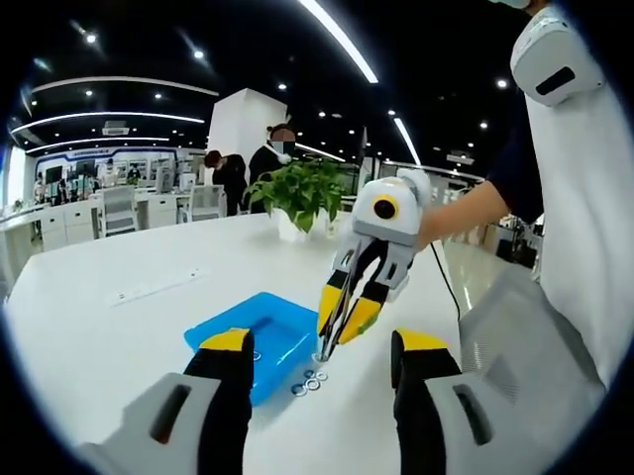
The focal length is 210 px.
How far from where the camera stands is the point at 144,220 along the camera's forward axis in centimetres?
188.2

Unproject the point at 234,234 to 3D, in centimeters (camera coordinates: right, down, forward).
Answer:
(-37.5, -2.0, 85.3)

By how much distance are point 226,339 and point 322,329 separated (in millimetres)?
97

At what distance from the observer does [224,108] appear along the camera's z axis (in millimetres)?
2939

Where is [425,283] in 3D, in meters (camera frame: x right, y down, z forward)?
(0.309, 0.133, 0.554)

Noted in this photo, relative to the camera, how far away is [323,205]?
0.778 meters

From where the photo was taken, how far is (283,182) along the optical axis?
0.742 m

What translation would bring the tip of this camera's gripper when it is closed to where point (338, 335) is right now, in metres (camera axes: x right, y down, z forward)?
(0.011, 0.023, 0.047)

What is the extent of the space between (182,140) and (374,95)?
5144 mm

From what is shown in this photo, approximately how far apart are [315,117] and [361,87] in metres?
1.553

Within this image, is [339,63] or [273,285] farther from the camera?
[339,63]

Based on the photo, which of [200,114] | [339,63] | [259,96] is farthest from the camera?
[200,114]

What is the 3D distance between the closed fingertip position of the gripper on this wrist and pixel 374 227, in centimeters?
14.2

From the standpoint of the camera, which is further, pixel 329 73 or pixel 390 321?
pixel 329 73

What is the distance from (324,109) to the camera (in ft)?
12.369

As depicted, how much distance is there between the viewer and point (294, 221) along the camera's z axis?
745mm

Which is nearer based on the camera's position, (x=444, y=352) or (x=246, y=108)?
(x=444, y=352)

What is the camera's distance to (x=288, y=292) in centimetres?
44.8

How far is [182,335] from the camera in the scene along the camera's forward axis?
0.251 m

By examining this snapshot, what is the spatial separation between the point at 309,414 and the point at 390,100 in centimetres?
419.5

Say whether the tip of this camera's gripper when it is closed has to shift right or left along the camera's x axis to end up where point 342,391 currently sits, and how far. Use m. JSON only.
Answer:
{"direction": "right", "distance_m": 0.023}

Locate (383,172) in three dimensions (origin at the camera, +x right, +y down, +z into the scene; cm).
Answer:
(176.3, -184.7, 547.7)

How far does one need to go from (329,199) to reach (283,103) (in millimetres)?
3745

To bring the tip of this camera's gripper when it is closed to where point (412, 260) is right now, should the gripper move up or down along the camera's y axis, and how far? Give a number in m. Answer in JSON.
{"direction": "up", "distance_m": 0.034}

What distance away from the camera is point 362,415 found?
0.572 ft

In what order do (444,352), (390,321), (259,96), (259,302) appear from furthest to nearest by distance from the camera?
(259,96) > (390,321) > (259,302) > (444,352)

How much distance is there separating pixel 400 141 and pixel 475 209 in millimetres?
5534
